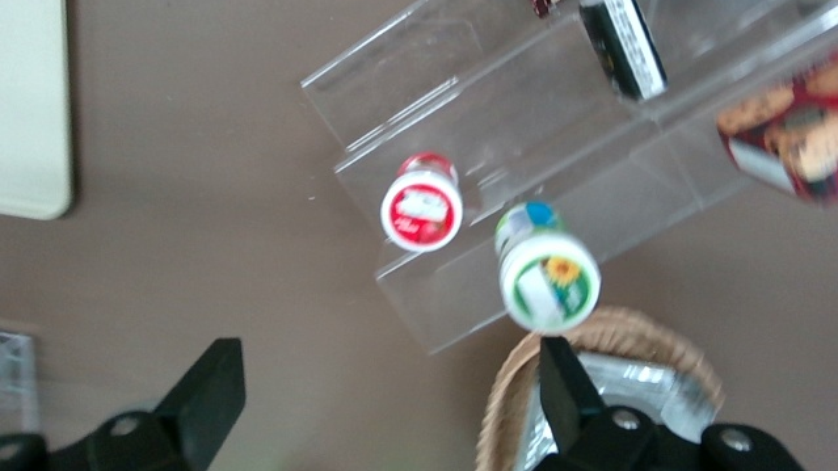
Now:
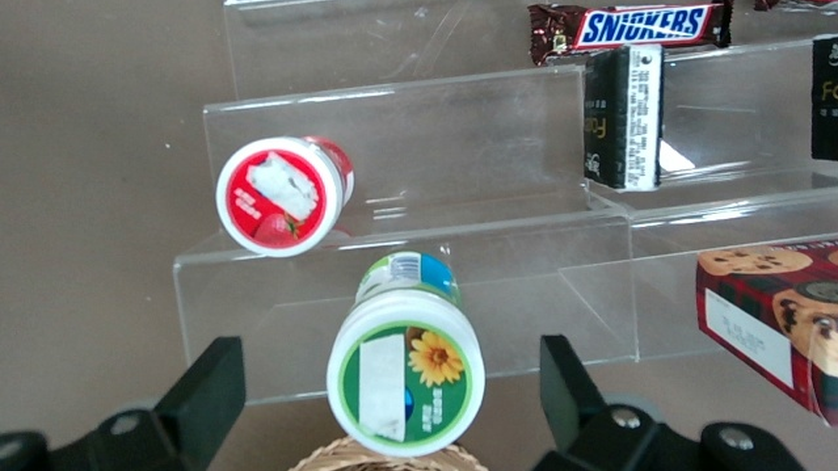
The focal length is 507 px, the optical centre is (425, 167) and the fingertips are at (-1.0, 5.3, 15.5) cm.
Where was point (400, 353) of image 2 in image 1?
[540, 277]
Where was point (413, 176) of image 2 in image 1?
[493, 147]
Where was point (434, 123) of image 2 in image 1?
[491, 105]
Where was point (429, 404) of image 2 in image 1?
[568, 297]
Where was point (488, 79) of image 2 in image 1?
[514, 56]
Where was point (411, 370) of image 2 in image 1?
[550, 284]
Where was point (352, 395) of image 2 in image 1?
[524, 309]
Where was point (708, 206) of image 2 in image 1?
[710, 85]
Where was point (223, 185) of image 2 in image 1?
[386, 222]
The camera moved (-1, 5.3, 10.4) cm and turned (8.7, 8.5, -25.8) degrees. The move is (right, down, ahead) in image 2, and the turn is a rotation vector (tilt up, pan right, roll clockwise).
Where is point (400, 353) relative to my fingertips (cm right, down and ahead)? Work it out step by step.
In image 1: (540, 277)
Lens distortion: small
Without the rotation = (540, 277) rotated by (-8.7, -8.5, 25.8) degrees = (391, 381)
Shift in y = 381 - 353 = 28 px
Pixels from centre = 381 - 167 = 214 px
Depth = (focal length × move down - pixels from centre × move ahead) / shift = (507 × 5.3 - 214 × 10.4) / 28 = (2687.1 - 2225.6) / 28 = 461.5 / 28 = 16.5 cm
Right of the camera = (x - centre x) × depth / focal length = (400 - 425) × 16.5 / 507 = -0.8 cm
Down from the camera = (y - centre y) × depth / focal length = (353 - 167) × 16.5 / 507 = 6.1 cm
From the fingertips = (right, down, depth) - fingertips = (-0.8, 6.1, 16.5) - (-1.0, 5.3, 15.5) = (0.2, 0.8, 1.0) cm
Between the fingers? maybe
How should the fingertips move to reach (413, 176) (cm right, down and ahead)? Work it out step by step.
In image 1: (493, 147)
Lens distortion: small
Without the rotation = (493, 147) rotated by (-8.7, -8.5, 25.8) degrees = (405, 237)
Shift in y = 237 - 176 = 61 px
Pixels from centre = 237 - 167 = 70 px
Depth = (focal length × move down - pixels from centre × move ahead) / shift = (507 × 5.3 - 70 × 10.4) / 61 = (2687.1 - 728) / 61 = 1959.1 / 61 = 32.1 cm
Right of the camera = (x - centre x) × depth / focal length = (413 - 425) × 32.1 / 507 = -0.8 cm
Down from the camera = (y - centre y) × depth / focal length = (176 - 167) × 32.1 / 507 = 0.6 cm
From the fingertips = (right, down, depth) - fingertips = (-0.8, 0.6, 32.1) - (-1.0, 5.3, 15.5) = (0.2, -4.7, 16.6) cm
Between the fingers? no
